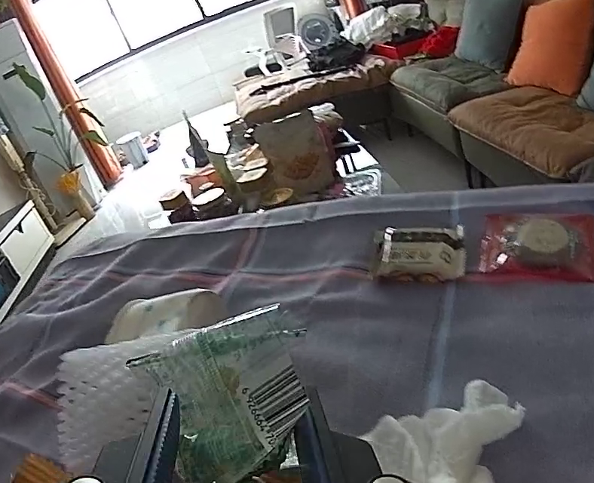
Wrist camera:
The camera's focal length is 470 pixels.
Q1. Going by depth from the camera, is the crumpled white tissue at (448, 444) the nearer one relative to the small dark packet at (418, 256)?
A1. Yep.

Q2. Is the sofa at (532, 130) or is the red snack packet at (546, 248) the farther one from the camera?
A2. sofa

Q3. Estimate the distance between the camera and the spot at (507, 180). Report lengths in m. Digits only.
A3. 1.315

Q4. Answer this for the image: the spot at (448, 359) closer to the camera than the spot at (151, 457)?
A4. Nope.

Q5. Could you work out the distance between the spot at (151, 457) and the sofa at (532, 130), in m? Digits only.
A5. 1.322

Q6. Tell me the distance from the viewpoint to the spot at (265, 215). Report lengths in m. Digits only.
A6. 0.413

Q7. Is the spot at (126, 37) less than 8 meters away from where the picture was taken?
A7. Yep.

Q8. What depth would a depth sensor at the camera report for the spot at (128, 129), in m? Digits only.
A8. 4.476

